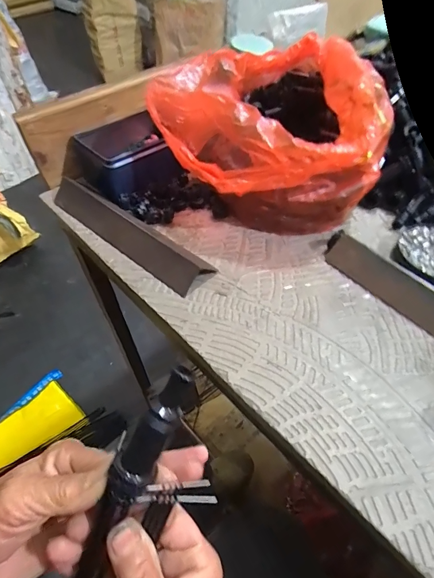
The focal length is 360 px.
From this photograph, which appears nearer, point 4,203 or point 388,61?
point 388,61

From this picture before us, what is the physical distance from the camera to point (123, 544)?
177mm

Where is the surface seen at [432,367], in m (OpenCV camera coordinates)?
(0.186, 0.068, 0.310)

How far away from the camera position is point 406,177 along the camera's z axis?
437 mm

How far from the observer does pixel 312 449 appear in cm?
26.5

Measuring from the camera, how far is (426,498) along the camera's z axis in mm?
245

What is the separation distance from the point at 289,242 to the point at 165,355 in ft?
3.095

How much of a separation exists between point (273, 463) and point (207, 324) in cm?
70.1

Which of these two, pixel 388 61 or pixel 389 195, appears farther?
pixel 388 61

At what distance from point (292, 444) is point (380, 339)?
5.22 inches

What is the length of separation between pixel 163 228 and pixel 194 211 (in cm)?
5.0

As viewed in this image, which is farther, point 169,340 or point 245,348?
point 169,340

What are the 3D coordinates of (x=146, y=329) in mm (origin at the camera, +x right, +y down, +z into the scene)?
(-249, 142, 1259)

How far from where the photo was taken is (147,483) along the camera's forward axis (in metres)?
0.176

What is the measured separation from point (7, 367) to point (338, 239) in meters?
1.293

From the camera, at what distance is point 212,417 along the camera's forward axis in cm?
97.7

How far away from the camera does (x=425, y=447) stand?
0.265 m

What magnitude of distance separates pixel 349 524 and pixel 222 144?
2.658ft

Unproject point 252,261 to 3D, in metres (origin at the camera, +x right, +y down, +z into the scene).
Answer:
(0.039, -0.030, 0.393)

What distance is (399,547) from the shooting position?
227 mm

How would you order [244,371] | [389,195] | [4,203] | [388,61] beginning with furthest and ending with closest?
[4,203] > [388,61] > [389,195] > [244,371]

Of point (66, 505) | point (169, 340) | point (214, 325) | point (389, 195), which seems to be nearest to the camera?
point (66, 505)

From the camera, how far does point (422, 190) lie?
1.444 ft
